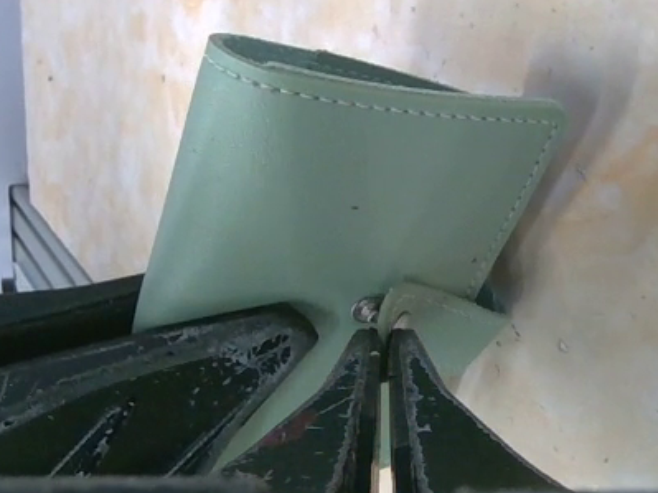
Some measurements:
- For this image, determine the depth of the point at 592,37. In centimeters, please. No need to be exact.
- approx. 14cm
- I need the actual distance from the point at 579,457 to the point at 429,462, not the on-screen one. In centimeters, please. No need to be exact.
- approx. 9cm
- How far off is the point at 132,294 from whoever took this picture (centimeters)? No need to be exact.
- approx. 15cm
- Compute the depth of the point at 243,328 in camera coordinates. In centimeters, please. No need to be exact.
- approx. 14cm
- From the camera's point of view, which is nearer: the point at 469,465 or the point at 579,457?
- the point at 469,465
